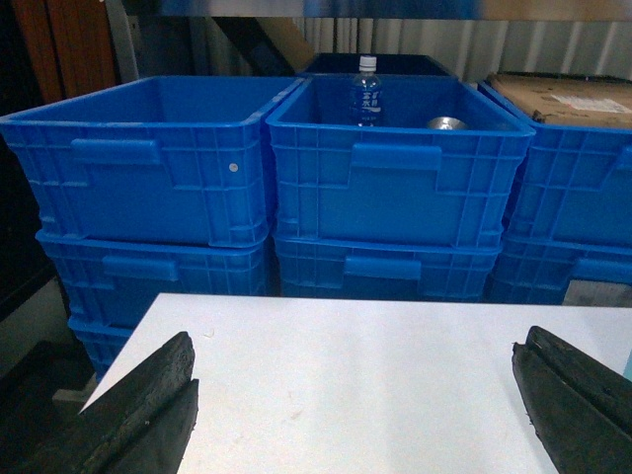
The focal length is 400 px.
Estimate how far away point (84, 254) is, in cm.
54.5
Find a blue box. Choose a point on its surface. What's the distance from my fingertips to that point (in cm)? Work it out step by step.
Where the fingertips would meet: pixel (359, 337), depth ≈ 10.0 cm
Blue box: pixel (405, 183), depth ≈ 49.4 cm
Ahead = object depth - fingertip depth = 49.4 - 10.0 = 39.4 cm
Right of the fingertips ≈ 9.1 cm
Down from the fingertips ≈ -10.2 cm
Straight-line distance = √(ahead² + right² + down²) = √(39.4² + 9.1² + (-10.2)²) = 41.7 cm
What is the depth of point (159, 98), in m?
0.808
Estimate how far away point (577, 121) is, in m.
0.506
